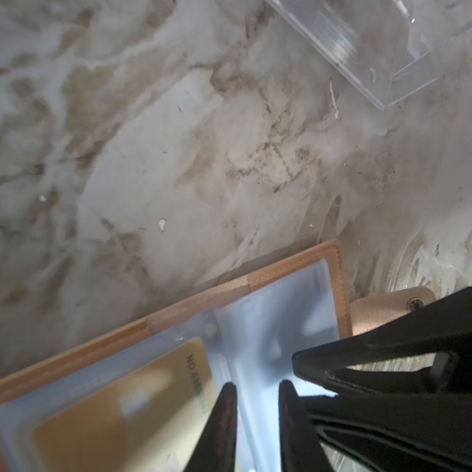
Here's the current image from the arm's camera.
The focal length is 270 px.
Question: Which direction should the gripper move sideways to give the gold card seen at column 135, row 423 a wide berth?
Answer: Right

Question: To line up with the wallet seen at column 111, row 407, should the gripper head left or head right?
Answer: Left

